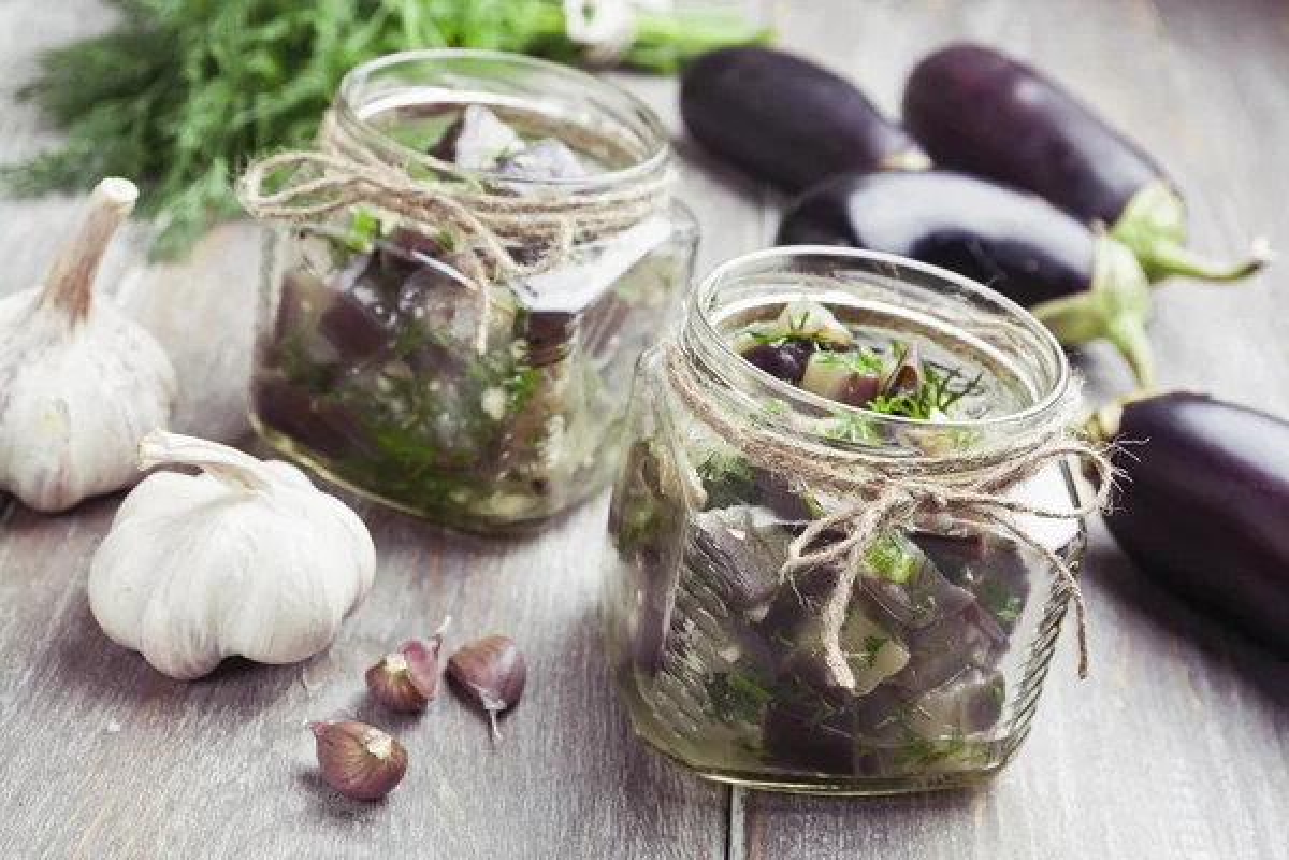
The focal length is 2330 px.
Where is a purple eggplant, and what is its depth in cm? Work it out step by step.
Location: (989, 248)
Endpoints: (817, 188), (1148, 304)
Size in the image = √((1148 − 817)² + (304 − 188)²) = 351 px
Actual size ≈ 9.2 cm
Distance from the camera = focal length × actual size / size in the image = 2330 × 9.2 / 351 = 61.1 cm
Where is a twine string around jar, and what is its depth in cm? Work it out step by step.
Location: (901, 491)
Endpoints: (682, 400), (1103, 508)
Size in the image = √((1103 − 682)² + (508 − 400)²) = 435 px
Actual size ≈ 8.0 cm
Distance from the camera = focal length × actual size / size in the image = 2330 × 8.0 / 435 = 42.9 cm
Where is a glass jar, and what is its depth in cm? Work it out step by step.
Location: (746, 523)
Endpoints: (815, 790), (849, 252)
Size in the image = √((849 − 815)² + (790 − 252)²) = 539 px
Actual size ≈ 10.2 cm
Distance from the camera = focal length × actual size / size in the image = 2330 × 10.2 / 539 = 44.1 cm
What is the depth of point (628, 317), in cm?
51.6
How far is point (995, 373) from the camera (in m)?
0.475
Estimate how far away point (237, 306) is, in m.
0.595
